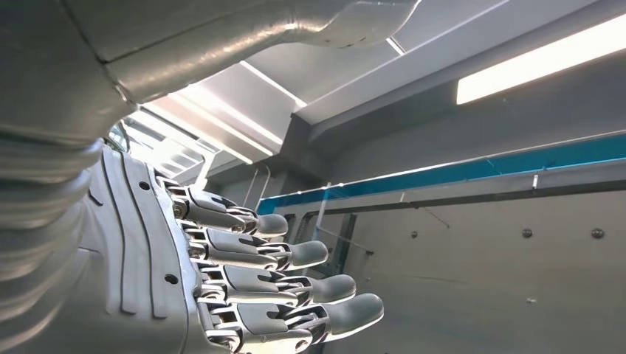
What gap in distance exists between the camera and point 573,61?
1.527 meters

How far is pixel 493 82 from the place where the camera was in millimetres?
1812
